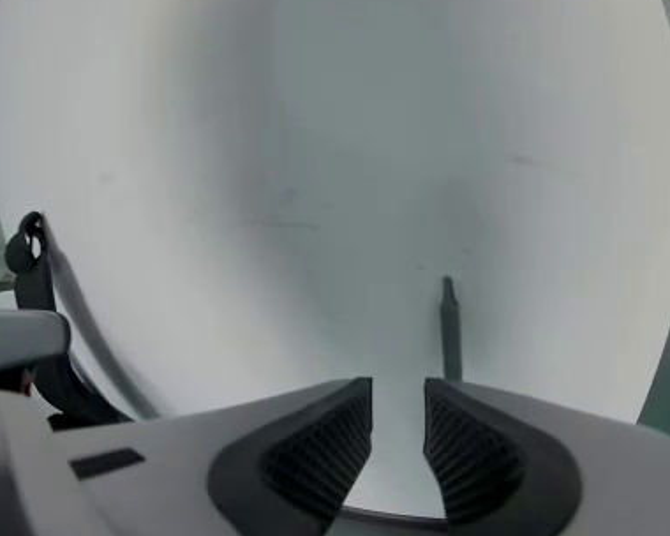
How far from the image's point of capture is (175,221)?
0.373 meters

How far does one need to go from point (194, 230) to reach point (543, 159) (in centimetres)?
41.9

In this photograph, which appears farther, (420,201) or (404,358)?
(404,358)

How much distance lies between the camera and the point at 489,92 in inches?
6.30

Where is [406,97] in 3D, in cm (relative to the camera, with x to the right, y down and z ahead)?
(5.5, -14.3, 18.9)

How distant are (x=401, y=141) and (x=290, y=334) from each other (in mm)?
283

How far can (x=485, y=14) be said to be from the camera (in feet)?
0.431

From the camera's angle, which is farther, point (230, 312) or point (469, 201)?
point (230, 312)

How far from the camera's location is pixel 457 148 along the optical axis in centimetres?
19.1

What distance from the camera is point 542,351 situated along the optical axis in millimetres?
236

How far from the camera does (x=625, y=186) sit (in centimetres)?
13.6

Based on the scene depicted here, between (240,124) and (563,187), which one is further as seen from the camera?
(240,124)

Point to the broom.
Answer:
(446,325)

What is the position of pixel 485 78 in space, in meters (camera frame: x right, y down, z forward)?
(0.113, -0.152, 0.156)

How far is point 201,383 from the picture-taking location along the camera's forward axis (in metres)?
0.557

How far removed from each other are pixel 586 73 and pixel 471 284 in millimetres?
220

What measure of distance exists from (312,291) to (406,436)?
0.932 ft

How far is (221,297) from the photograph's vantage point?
39.8 centimetres
